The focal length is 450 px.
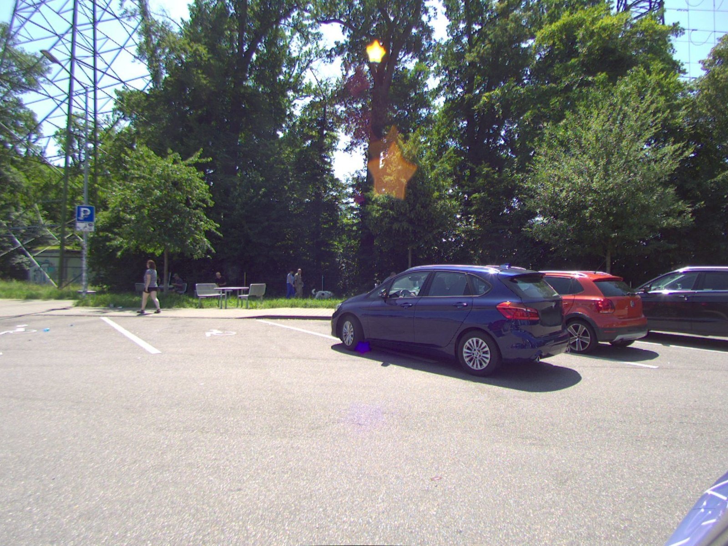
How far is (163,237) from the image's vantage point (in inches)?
678

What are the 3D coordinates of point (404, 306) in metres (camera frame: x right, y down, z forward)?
(0.67, 0.53, 7.44)

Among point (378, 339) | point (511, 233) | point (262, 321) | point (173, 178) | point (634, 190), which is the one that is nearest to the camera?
point (378, 339)

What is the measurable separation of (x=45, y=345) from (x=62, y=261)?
3407cm

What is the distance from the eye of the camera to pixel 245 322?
12.2m

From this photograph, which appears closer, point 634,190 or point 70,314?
point 70,314

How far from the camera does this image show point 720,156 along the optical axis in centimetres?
2120

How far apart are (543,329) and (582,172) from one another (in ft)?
43.1

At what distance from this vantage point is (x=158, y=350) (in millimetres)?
8039

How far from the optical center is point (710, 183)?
1977 cm

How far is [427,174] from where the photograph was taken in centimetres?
1841

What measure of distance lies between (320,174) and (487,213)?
395 inches

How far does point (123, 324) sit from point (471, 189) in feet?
79.1

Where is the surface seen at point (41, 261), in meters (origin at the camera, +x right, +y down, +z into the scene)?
(-26.99, -0.92, 37.44)

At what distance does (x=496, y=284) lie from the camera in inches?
255

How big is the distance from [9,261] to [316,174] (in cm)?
3622

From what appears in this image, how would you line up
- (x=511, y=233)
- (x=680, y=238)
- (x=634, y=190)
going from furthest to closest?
(x=511, y=233)
(x=680, y=238)
(x=634, y=190)

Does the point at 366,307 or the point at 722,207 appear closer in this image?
the point at 366,307

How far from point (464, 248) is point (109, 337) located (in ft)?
64.4

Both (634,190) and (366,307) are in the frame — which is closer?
(366,307)

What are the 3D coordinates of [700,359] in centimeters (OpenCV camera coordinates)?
(566, 140, 768)

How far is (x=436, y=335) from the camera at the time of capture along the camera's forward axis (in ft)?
22.9

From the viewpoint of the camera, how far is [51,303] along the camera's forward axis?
17.5 meters
